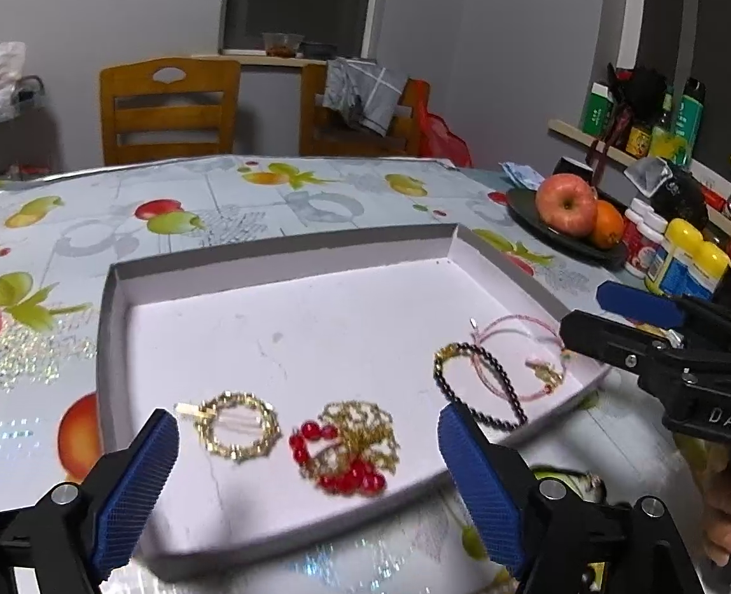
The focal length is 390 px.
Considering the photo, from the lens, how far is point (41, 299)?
0.22 m

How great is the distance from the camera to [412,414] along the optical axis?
20.9cm

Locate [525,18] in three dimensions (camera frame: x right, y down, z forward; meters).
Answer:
(0.563, -0.905, 0.968)

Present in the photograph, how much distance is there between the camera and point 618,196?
2.819 ft

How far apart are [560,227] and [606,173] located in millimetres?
642

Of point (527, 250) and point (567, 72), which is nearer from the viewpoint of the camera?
point (527, 250)

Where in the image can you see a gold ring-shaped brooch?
(237,425)

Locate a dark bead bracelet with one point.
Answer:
(478,381)

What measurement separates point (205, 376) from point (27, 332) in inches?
5.46

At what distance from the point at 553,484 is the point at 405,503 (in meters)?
0.10

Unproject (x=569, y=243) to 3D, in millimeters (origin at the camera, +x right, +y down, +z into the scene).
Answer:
(265, -70, 455)

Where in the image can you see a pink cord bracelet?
(527, 355)

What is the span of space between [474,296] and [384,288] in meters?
0.08

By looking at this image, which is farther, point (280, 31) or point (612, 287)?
point (280, 31)

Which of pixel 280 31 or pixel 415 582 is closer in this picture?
pixel 415 582

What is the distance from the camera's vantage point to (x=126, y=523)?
0.217 feet

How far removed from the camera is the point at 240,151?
3.981ft

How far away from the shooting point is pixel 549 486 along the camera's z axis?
75 millimetres

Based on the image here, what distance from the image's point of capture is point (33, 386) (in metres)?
0.16

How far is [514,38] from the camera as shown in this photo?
1041mm

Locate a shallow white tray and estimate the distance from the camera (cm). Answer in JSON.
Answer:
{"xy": [285, 262], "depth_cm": 28.1}
